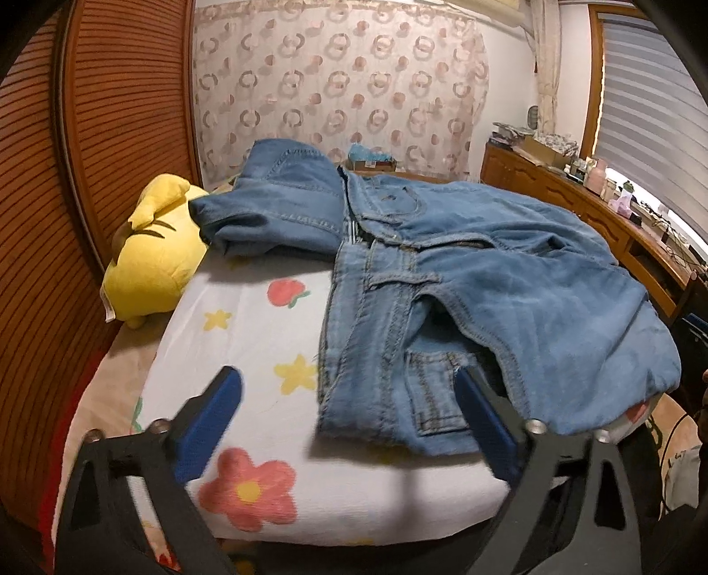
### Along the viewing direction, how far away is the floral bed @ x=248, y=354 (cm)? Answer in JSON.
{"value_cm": 17.6}

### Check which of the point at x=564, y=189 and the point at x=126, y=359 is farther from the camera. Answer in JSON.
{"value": "point at x=564, y=189"}

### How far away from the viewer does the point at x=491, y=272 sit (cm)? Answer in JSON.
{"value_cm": 21.3}

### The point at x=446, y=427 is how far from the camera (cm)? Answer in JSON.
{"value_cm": 13.2}

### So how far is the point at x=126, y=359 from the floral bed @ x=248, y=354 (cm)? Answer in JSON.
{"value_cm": 43.5}

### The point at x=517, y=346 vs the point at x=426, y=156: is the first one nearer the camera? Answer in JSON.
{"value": true}

